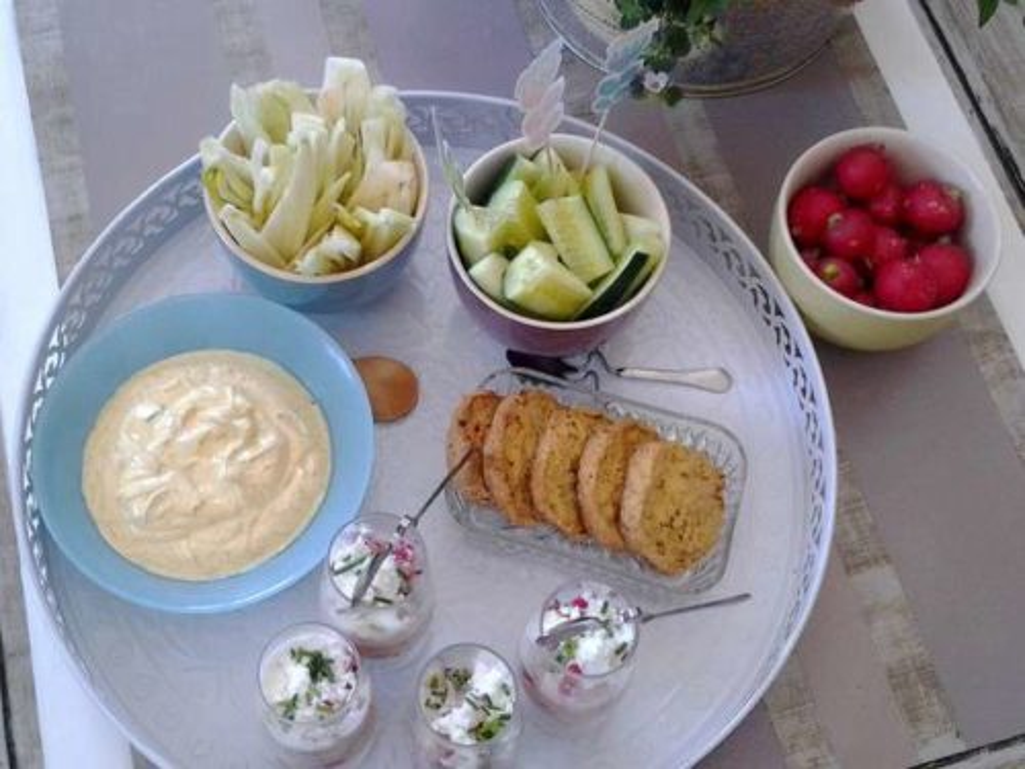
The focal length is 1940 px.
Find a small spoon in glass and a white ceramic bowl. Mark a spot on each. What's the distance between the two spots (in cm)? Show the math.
Small spoon in glass: pixel (628, 616), depth ~ 102.6 cm
White ceramic bowl: pixel (851, 312), depth ~ 111.7 cm
Offset across the image ~ 21.2 cm
Depth offset = 111.7 - 102.6 = 9.1 cm
Distance = sqrt(offset across the image**2 + depth offset**2) = sqrt(21.2**2 + 9.1**2) = 23.1 cm
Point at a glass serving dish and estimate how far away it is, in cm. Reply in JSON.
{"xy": [591, 550], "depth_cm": 107.6}
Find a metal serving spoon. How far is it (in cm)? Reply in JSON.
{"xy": [624, 372], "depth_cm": 112.9}
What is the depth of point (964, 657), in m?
1.11
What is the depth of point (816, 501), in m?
1.10
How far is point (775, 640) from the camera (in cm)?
107.6
